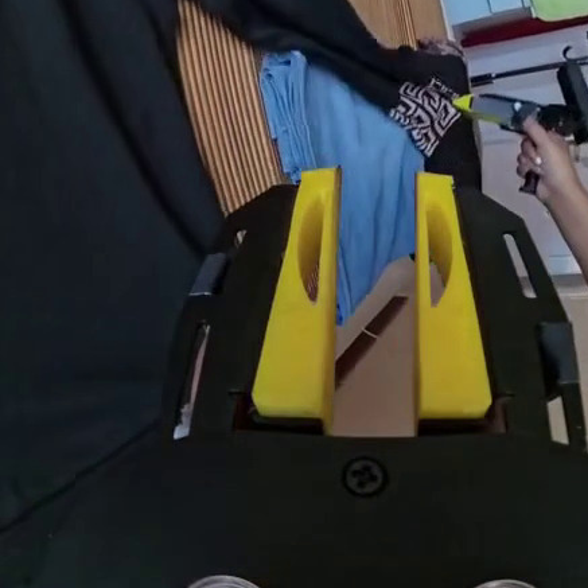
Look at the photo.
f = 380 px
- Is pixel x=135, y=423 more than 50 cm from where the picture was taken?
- no
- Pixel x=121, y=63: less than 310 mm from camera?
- yes
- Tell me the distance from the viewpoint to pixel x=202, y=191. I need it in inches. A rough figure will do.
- The distance between the lens and pixel x=202, y=191 is 12 in.
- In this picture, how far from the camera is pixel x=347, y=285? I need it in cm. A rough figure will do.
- The distance between the lens and pixel x=347, y=285 is 48 cm.
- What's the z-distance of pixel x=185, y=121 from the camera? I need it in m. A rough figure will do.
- From the lens, pixel x=185, y=121 is about 0.27 m away.
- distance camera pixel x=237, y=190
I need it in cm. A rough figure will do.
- The distance from the camera to pixel x=237, y=190 is 35 cm.
